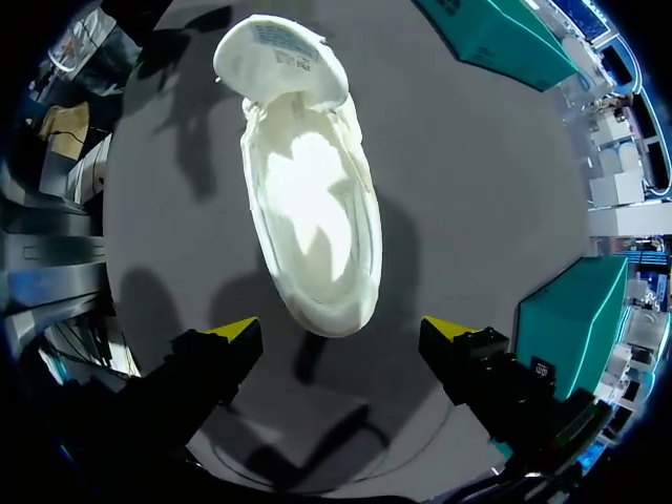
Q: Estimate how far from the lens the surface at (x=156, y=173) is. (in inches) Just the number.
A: 8.1
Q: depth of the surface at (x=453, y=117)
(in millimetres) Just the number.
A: 240
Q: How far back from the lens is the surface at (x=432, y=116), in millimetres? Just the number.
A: 237
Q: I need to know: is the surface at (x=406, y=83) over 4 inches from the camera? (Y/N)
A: Y
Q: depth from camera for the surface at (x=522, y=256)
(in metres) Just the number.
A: 0.249
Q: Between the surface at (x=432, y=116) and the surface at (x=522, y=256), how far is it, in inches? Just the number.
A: 9.4
